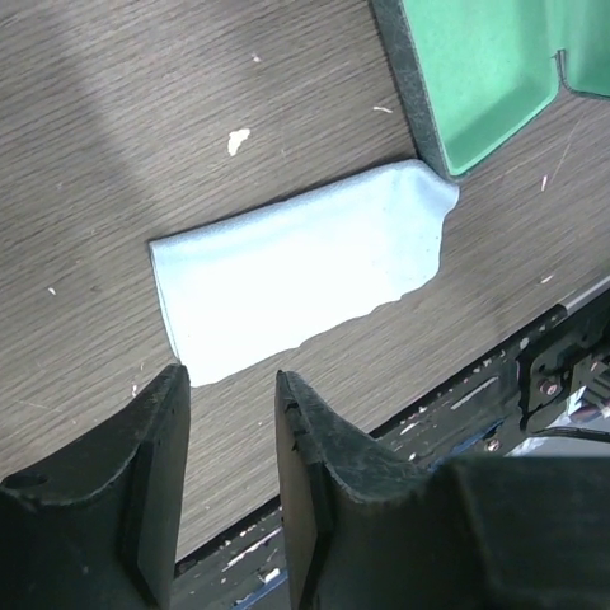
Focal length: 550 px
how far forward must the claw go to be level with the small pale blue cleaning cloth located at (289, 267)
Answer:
About 7.6 cm
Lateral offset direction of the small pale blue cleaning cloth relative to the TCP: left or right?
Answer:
Right
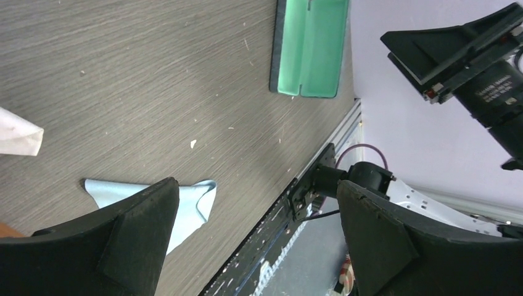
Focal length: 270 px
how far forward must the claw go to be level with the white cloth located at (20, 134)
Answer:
About 4.0 cm
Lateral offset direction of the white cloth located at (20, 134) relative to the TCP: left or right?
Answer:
Left
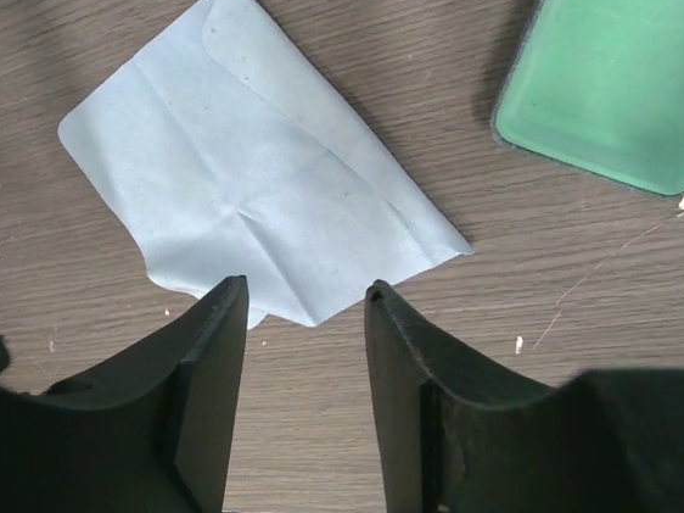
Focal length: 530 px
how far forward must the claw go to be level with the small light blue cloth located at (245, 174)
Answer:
About 7.3 cm
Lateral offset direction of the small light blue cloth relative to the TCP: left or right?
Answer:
Left
